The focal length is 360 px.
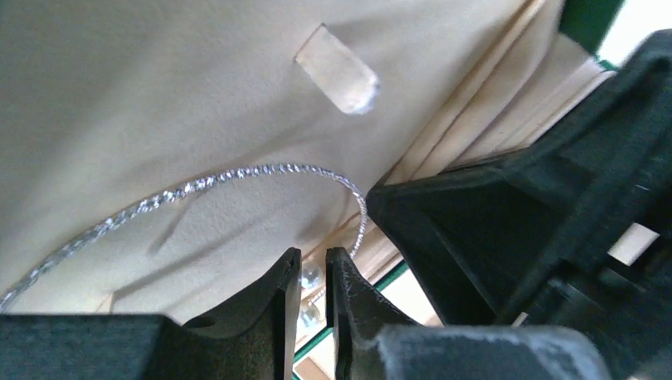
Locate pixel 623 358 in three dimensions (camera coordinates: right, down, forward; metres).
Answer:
(0.056, 0.033, 0.068)

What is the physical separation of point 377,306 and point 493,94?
0.108 metres

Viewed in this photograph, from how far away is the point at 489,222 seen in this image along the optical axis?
0.109 metres

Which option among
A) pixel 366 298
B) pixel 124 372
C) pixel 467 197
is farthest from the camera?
pixel 467 197

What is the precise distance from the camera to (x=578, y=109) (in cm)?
7.5

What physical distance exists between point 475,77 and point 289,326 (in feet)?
0.390

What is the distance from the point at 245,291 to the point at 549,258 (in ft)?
0.252

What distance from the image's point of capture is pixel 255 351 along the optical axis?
63mm

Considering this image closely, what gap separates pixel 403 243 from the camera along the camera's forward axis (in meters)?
0.147

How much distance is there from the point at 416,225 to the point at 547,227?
52 mm

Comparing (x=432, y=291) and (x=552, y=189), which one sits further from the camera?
(x=432, y=291)

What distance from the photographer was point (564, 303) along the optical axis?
0.268 feet

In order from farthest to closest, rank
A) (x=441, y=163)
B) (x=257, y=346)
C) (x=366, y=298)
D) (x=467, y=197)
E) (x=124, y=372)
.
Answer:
(x=441, y=163)
(x=467, y=197)
(x=366, y=298)
(x=257, y=346)
(x=124, y=372)

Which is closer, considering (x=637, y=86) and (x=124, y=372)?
(x=124, y=372)

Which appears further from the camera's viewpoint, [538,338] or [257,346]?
[257,346]

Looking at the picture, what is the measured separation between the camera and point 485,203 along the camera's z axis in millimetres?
109

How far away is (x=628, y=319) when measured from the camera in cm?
6.8

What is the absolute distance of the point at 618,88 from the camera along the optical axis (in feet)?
0.218

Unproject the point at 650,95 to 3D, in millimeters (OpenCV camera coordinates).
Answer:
(58, -17, 65)

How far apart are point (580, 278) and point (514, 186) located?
0.027m

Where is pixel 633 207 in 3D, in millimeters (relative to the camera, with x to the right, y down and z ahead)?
(58, 3, 68)

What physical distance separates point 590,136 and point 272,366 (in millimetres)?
85

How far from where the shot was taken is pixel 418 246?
14.0cm
